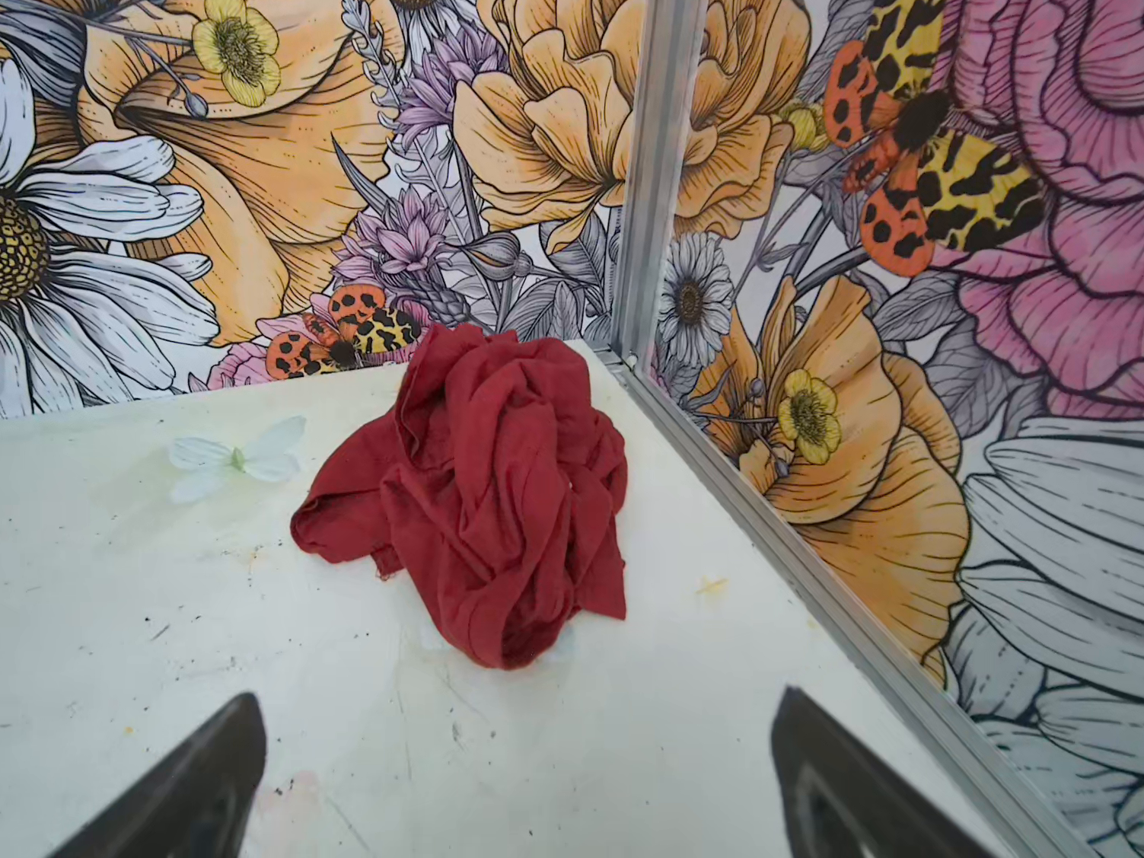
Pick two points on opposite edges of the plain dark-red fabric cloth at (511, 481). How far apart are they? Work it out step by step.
True size ≈ 16.3 cm
Edges: (428, 610), (586, 367)
Size in pixels = sqrt((586 - 428)^2 + (610 - 367)^2) = 290 px
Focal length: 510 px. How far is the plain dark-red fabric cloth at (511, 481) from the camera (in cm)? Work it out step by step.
Depth = focal length * true size / size in pixels = 510 * 16.3 / 290 = 28.7 cm
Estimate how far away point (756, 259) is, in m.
0.402
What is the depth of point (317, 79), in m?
0.401
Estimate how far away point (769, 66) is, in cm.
36.1
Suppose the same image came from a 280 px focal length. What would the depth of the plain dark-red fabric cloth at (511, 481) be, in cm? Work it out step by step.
Depth = focal length * true size / size in pixels = 280 * 16.3 / 290 = 15.7 cm
